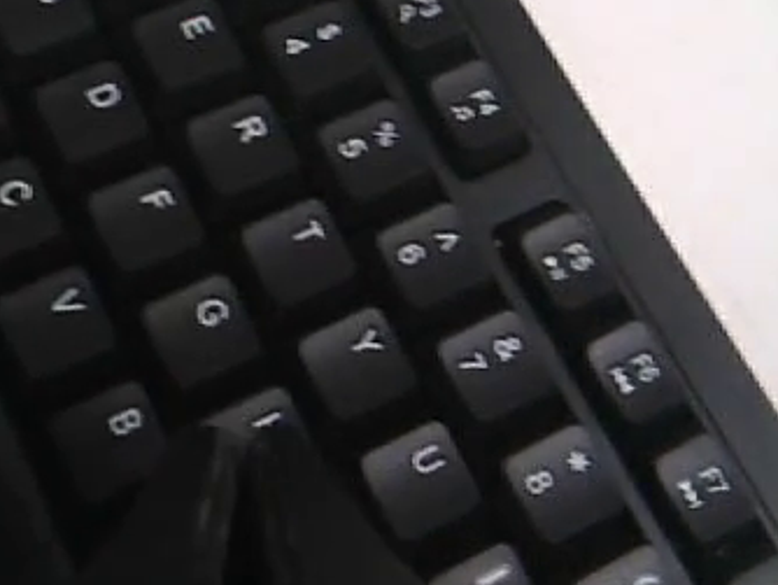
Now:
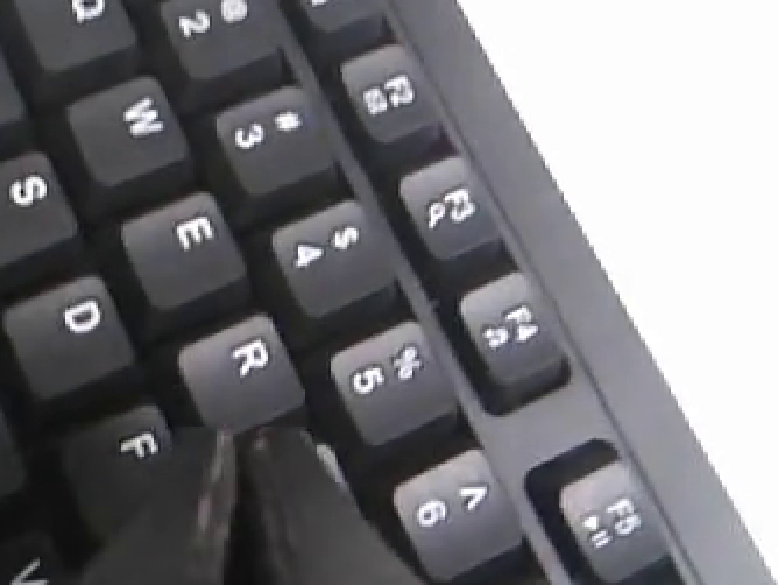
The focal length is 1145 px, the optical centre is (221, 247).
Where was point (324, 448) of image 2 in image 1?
[314, 200]
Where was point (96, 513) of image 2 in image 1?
[121, 252]
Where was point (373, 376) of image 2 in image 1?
[354, 142]
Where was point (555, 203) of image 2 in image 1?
[508, 5]
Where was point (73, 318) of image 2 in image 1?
[94, 95]
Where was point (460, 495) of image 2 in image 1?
[430, 237]
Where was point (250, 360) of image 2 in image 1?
[248, 129]
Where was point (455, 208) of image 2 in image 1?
[423, 7]
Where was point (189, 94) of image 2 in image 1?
out of view
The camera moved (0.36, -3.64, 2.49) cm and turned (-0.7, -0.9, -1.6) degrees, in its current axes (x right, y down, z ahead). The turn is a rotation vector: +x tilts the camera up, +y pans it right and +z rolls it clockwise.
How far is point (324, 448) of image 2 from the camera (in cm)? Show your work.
Same point in image 1: (314, 200)
Lens distortion: small
With the camera's turn undone = (314, 200) rotated by (0.7, 0.9, 1.6) degrees = (334, 189)
Disparity in y = 189 - 448 = -259 px
Pixels from centre = 189 - 247 = -58 px
Depth = (focal length × move down - pixels from centre × move ahead) / disparity = (1145 × (-3.64) - (-58) × 2.49) / (-259) = (-4167.8 - (-144.42)) / (-259) = -4023.38 / (-259) = 15.5 cm
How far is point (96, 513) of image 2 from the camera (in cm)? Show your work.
Same point in image 1: (121, 252)
Lens distortion: small
With the camera's turn undone = (121, 252) rotated by (0.7, 0.9, 1.6) degrees = (139, 235)
Disparity in y = 235 - 513 = -278 px
Pixels from centre = 235 - 247 = -12 px
Depth = (focal length × move down - pixels from centre × move ahead) / disparity = (1145 × (-3.64) - (-12) × 2.49) / (-278) = (-4167.8 - (-29.88)) / (-278) = -4137.92 / (-278) = 14.9 cm
